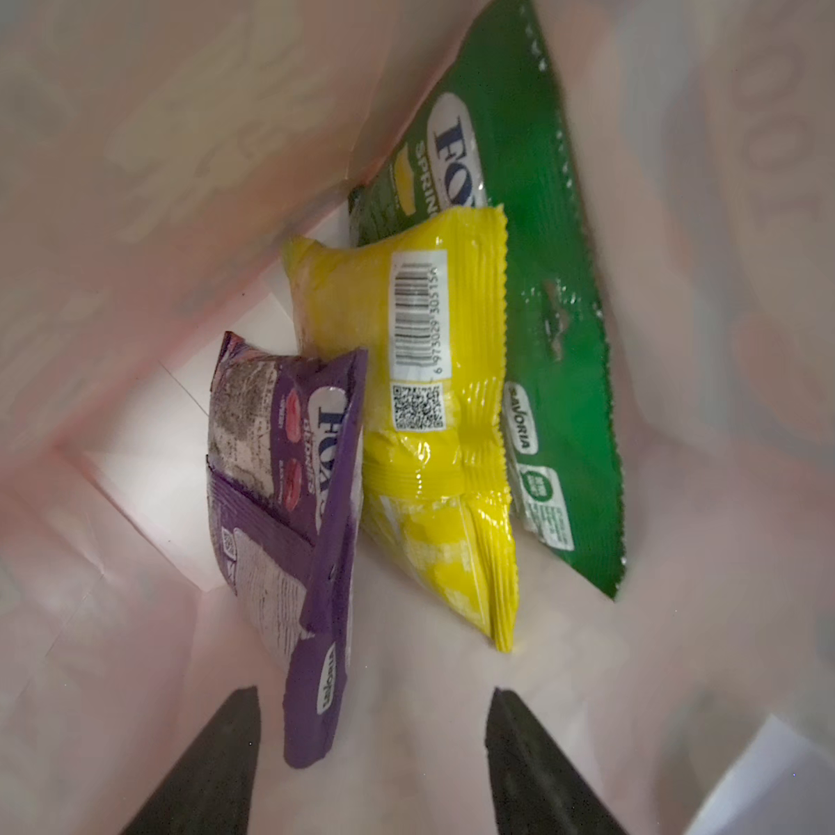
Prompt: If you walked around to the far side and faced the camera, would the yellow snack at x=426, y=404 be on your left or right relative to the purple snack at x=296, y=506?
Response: left

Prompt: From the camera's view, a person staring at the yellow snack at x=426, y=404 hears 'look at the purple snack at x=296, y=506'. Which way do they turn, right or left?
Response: left

